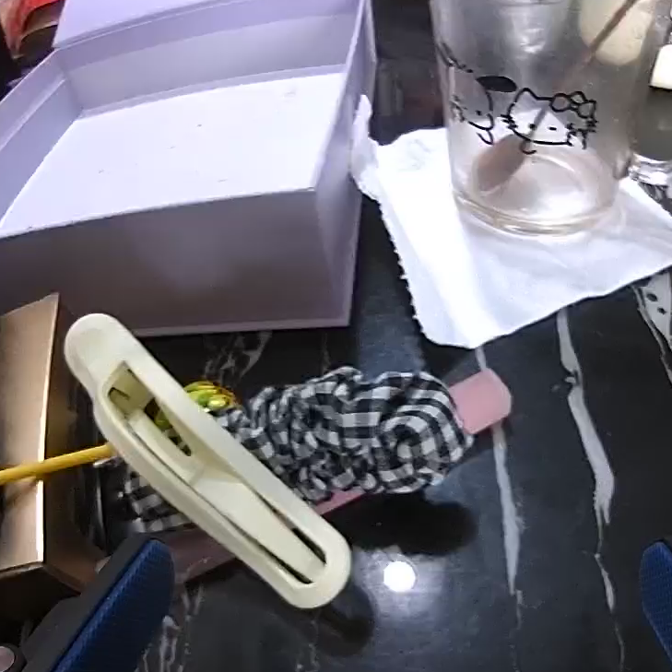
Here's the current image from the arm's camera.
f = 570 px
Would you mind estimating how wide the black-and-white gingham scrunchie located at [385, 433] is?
About 3 cm
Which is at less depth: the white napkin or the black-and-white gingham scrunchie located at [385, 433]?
The black-and-white gingham scrunchie
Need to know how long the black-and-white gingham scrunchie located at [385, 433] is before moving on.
About 5 cm
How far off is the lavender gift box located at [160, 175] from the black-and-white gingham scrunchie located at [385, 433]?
About 22 cm
